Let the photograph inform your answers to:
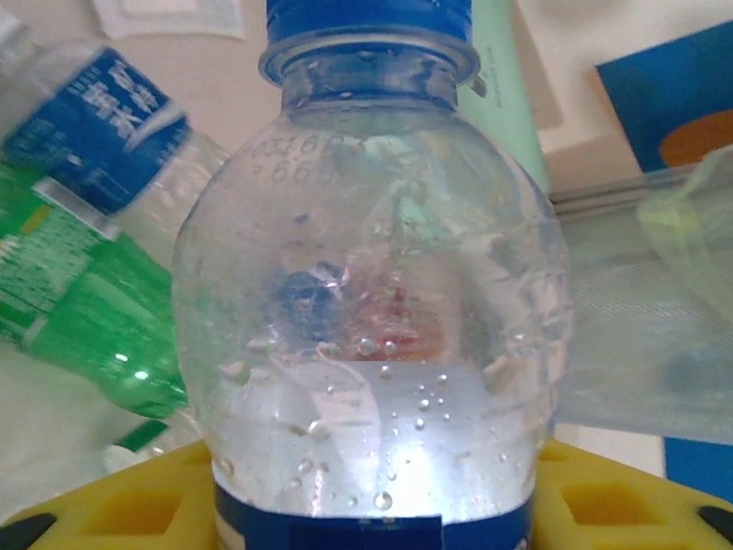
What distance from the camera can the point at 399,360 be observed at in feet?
0.202

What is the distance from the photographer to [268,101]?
346mm

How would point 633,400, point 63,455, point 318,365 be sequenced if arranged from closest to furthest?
1. point 318,365
2. point 63,455
3. point 633,400

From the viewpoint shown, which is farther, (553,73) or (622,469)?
(553,73)

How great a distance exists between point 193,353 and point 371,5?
0.054 metres

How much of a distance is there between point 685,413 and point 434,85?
466mm

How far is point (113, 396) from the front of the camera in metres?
0.205

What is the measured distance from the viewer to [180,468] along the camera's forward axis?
0.249 feet

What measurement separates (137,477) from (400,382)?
42 millimetres

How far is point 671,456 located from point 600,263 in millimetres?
368

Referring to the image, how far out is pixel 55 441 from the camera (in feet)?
0.734

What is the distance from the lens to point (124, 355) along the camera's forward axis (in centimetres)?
19.4

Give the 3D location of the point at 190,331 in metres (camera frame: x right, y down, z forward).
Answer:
(-0.024, 0.008, 0.070)

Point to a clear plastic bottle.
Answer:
(373,293)

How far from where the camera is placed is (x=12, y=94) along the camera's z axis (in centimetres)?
18.8

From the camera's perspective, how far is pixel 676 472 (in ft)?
2.141

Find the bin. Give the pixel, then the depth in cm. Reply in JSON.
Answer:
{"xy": [690, 306], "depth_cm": 39.8}

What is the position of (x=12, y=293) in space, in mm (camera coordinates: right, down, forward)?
(-120, 6, 171)

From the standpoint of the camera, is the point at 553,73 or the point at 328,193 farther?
the point at 553,73
